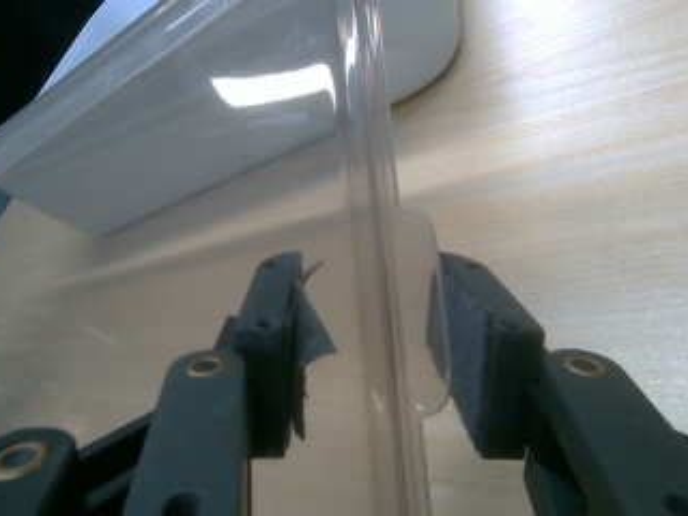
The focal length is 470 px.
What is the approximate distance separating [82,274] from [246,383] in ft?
0.835

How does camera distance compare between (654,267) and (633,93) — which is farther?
(633,93)

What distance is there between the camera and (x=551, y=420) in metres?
0.065

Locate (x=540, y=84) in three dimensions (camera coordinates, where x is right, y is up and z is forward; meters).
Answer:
(0.079, 0.070, 0.192)

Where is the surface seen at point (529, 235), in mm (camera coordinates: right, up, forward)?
(62, 8, 160)

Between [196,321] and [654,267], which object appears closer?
[654,267]

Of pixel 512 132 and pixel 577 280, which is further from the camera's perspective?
pixel 512 132

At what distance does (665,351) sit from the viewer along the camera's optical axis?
0.124m

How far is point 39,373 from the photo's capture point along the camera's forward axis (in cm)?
25.9

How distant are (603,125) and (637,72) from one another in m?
0.025

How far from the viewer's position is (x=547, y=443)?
68 millimetres

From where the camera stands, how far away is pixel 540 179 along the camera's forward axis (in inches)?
6.65

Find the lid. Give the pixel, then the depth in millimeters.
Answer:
(136, 267), 258 millimeters

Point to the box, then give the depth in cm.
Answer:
[418, 41], 20.0 cm

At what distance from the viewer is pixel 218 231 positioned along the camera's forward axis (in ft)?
0.764

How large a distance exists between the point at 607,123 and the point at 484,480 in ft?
0.416

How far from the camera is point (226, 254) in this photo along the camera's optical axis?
222mm

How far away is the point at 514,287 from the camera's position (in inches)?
6.01
